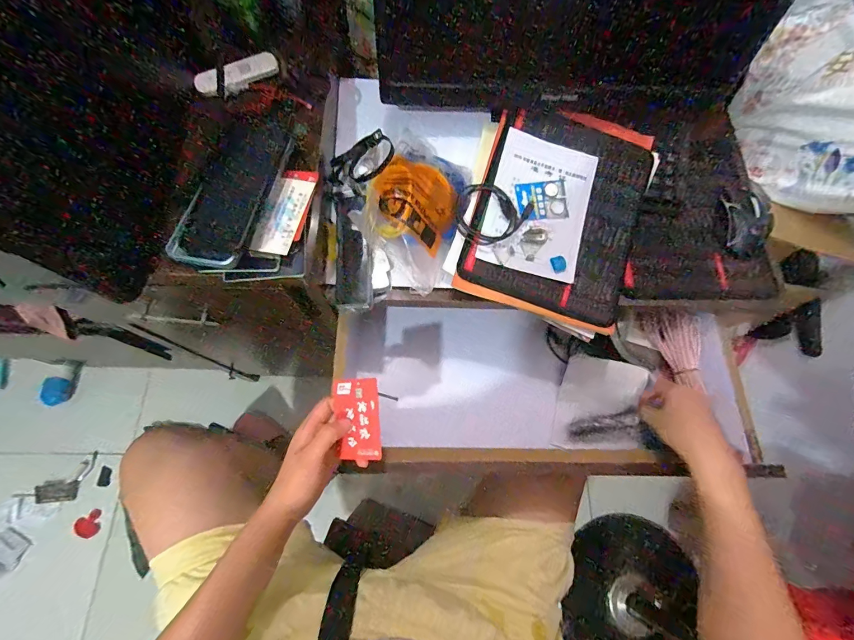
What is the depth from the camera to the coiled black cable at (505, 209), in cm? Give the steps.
Edge pixels: (455, 214), (531, 213)
Real size across the line of sight ≈ 9.5 cm
Size in pixels = √((531 - 455)² + (214 - 213)²) = 76 px
Focal length ≈ 380 px
Distance from the camera = focal length × real size / size in pixels = 380 × 9.5 / 76 = 47.5 cm
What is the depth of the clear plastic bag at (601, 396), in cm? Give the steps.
Edge pixels: (558, 392), (643, 392)
Real size across the line of sight ≈ 12.4 cm
Size in pixels = 643 - 558 = 85 px
Distance from the camera = focal length × real size / size in pixels = 380 × 12.4 / 85 = 55.4 cm
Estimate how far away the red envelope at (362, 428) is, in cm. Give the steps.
Edge pixels: (353, 378), (359, 466)
Real size across the line of sight ≈ 9.5 cm
Size in pixels = √((359 - 353)² + (466 - 378)²) = 88 px
Distance from the camera = focal length × real size / size in pixels = 380 × 9.5 / 88 = 41.0 cm
